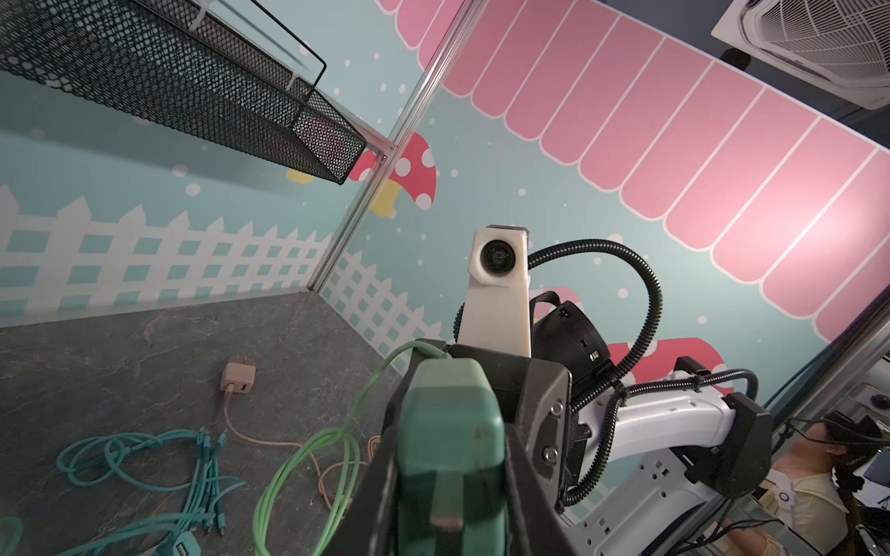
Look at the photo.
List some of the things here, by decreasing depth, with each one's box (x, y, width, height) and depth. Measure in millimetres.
green cable: [56, 430, 143, 62], 350 mm
teal cable: [56, 429, 190, 127], 326 mm

